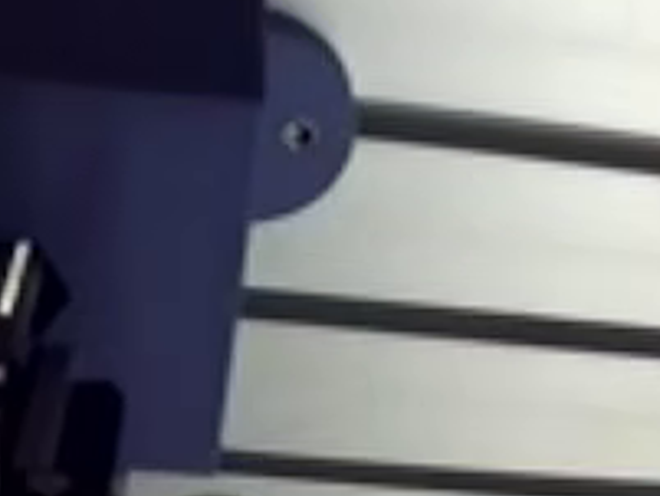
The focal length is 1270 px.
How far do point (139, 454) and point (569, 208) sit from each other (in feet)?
0.373

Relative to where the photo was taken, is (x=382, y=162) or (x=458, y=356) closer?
(x=382, y=162)

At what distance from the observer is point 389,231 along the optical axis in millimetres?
276

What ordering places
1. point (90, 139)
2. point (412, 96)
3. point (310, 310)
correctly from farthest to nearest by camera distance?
point (310, 310) → point (412, 96) → point (90, 139)

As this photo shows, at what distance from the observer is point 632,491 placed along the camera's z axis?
33.0cm

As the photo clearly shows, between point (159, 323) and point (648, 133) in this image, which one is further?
point (648, 133)

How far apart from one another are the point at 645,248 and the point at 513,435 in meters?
0.061

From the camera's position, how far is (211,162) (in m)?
0.184

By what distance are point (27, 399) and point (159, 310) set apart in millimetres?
47

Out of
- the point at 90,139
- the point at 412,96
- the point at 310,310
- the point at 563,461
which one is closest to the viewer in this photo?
the point at 90,139

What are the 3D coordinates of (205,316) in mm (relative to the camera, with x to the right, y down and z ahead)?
(-20, 11, 199)

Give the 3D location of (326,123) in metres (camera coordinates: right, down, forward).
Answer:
(-0.001, -0.025, 0.249)

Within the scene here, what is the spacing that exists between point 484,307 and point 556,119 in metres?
0.050

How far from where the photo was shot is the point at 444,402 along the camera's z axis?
0.305 m

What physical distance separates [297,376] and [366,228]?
0.044 metres

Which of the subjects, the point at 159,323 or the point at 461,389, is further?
the point at 461,389

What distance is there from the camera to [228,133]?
18.1 centimetres

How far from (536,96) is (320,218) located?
0.054 m

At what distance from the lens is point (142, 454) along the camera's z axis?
21.5cm

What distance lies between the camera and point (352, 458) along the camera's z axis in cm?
31.5

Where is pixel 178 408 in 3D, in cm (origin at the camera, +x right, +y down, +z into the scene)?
(-2.5, 2.7, 20.9)

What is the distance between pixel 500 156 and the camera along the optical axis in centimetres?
26.7

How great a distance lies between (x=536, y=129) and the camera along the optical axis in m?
0.269
